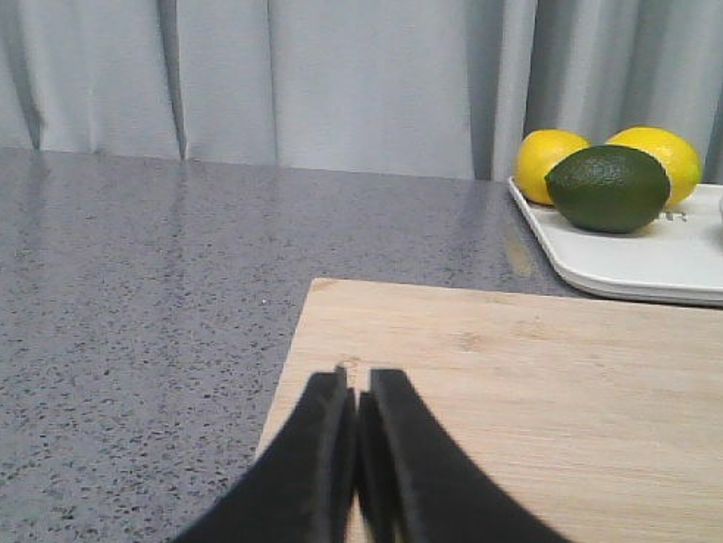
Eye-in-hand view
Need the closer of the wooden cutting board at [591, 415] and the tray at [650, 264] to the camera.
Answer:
From the camera's viewpoint, the closer of the wooden cutting board at [591, 415] and the tray at [650, 264] is the wooden cutting board.
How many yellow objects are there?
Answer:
Two yellow objects.
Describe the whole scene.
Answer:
A light wooden board lies on a dark speckled surface, with the dark gripper fingers reaching over it. Behind it on the right, a white board or tray holds yellow and dark green rounded objects that look like fruit. A pale curtain hangs across the background.
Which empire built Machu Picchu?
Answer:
The Inca Empire built Machu Picchu.
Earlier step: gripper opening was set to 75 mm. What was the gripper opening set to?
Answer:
The gripper opening was set to 75 mm.
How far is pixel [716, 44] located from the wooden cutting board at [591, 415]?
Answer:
Pixel [716, 44] and the wooden cutting board at [591, 415] sit about 520 millimeters from each other.
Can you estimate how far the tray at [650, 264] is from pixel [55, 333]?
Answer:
The segment joining pixel [55, 333] and the tray at [650, 264] has a length of 371 millimeters.
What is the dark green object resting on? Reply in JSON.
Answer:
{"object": "dark green object", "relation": "on", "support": "white tray"}
